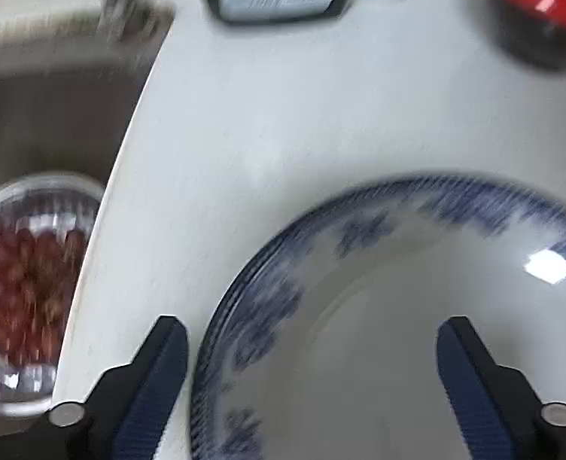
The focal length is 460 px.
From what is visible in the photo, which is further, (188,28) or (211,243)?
(188,28)

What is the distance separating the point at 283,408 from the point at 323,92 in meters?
0.190

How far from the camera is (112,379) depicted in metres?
0.088

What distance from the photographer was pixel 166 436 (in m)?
0.175

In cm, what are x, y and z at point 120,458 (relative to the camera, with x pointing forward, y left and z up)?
(7.3, 3.0, -4.2)

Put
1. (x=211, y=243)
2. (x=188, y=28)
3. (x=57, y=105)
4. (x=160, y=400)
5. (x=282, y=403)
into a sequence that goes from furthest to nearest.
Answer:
(x=57, y=105) → (x=188, y=28) → (x=211, y=243) → (x=282, y=403) → (x=160, y=400)

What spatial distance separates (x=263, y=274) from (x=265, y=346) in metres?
0.031

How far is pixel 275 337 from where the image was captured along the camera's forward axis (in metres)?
0.184

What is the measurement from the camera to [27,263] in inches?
14.65

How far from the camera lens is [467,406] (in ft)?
0.291

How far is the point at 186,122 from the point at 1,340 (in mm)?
265

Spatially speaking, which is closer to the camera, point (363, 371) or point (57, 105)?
point (363, 371)

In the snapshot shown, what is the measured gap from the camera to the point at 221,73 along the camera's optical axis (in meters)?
0.292

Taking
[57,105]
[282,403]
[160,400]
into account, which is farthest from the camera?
[57,105]

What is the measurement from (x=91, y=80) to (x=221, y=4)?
0.446 ft

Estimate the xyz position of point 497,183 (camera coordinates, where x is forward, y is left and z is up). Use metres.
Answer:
(0.210, -0.105, 0.022)

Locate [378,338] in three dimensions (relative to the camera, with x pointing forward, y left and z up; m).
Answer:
(0.191, -0.040, -0.047)

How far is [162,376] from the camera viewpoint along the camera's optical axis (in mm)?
98

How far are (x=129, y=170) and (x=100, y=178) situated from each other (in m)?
0.227

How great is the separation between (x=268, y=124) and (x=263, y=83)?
3.7 centimetres

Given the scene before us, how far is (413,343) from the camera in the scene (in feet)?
0.622

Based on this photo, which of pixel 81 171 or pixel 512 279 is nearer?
pixel 512 279

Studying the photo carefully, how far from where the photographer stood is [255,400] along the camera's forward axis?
0.171m
